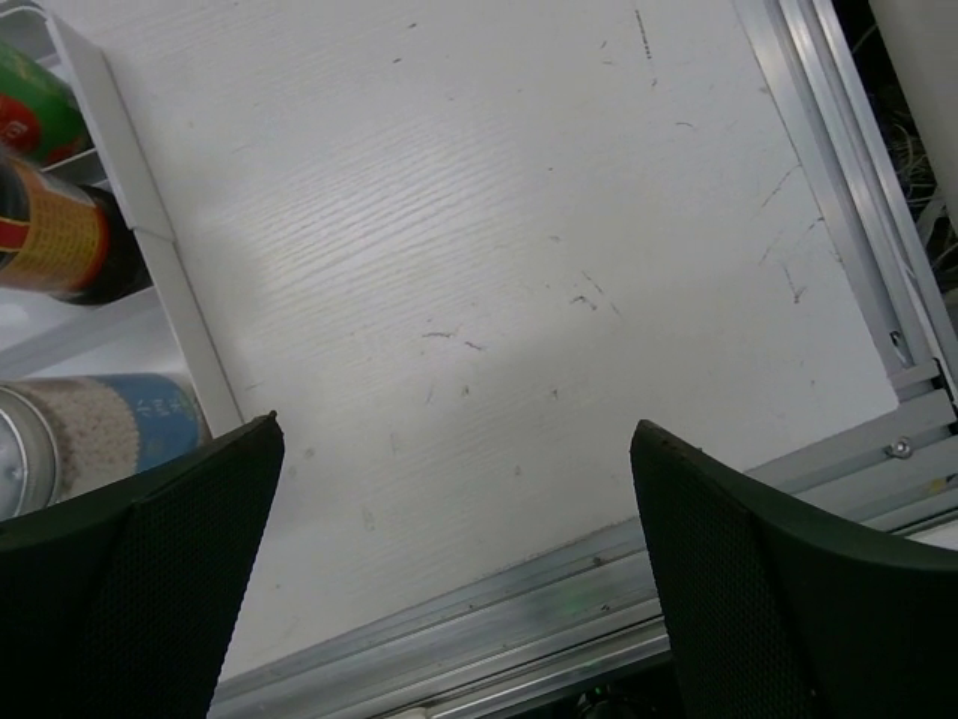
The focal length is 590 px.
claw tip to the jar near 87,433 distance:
161 millimeters.
